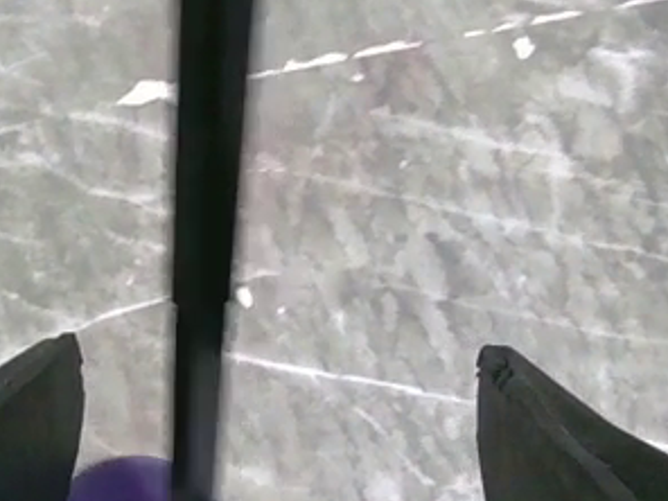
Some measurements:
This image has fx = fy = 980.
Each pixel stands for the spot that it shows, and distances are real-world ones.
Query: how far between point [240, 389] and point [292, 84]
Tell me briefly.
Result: About 13 centimeters, straight-line.
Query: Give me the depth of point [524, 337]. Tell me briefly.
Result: Maybe 39 centimeters.
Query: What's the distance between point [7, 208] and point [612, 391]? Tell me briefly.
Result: roughly 25 centimeters
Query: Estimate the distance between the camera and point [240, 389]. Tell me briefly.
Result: Approximately 40 centimeters.
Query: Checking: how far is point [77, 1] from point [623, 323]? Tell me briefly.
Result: It comes to 24 centimeters.
